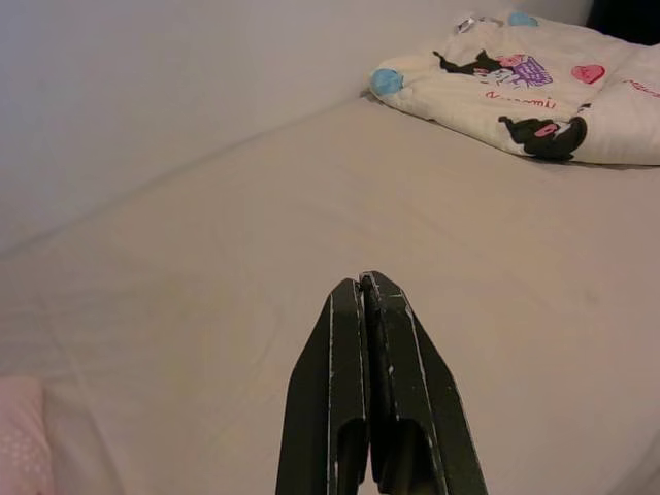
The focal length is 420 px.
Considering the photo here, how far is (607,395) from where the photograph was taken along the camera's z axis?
47.5 centimetres

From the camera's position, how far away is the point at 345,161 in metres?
0.86

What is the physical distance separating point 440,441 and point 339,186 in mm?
754

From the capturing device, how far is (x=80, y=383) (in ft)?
1.87

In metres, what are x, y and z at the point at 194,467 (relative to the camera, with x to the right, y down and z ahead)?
(-0.153, 0.243, 0.470)

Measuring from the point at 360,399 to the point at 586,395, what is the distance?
0.51 m

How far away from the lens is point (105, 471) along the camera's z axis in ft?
1.60

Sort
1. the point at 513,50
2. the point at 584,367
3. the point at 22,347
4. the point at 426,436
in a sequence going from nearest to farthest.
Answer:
1. the point at 426,436
2. the point at 584,367
3. the point at 22,347
4. the point at 513,50

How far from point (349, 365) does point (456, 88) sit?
103.2 cm

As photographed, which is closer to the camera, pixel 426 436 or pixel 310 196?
pixel 426 436

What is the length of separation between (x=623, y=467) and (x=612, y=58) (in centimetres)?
103.8

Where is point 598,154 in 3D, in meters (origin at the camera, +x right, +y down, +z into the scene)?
(0.503, -0.177, 0.805)

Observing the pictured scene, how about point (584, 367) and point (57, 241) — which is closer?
point (584, 367)

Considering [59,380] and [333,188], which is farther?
[333,188]

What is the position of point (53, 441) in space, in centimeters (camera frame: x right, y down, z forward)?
(-34.0, 23.6, 51.9)

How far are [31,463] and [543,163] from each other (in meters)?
0.91

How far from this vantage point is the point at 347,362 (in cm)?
7.5

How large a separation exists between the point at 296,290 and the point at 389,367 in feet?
1.83

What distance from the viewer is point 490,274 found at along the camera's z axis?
61.1 cm

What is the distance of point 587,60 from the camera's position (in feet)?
3.59

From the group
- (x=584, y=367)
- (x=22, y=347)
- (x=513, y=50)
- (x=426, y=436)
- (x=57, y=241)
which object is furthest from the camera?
(x=513, y=50)

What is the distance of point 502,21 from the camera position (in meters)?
1.24

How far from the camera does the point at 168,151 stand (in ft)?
2.82
